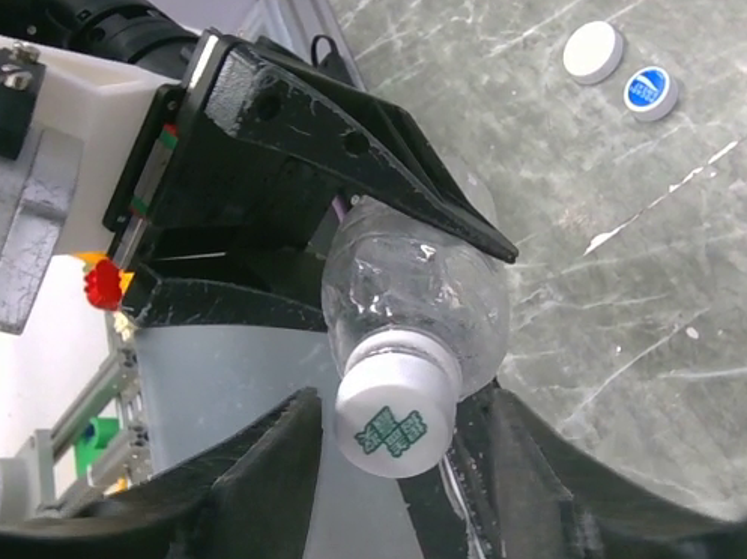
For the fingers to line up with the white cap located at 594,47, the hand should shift 118 mm to the right.
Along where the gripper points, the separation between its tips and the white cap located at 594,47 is 328 mm.
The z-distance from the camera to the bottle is 171 mm.
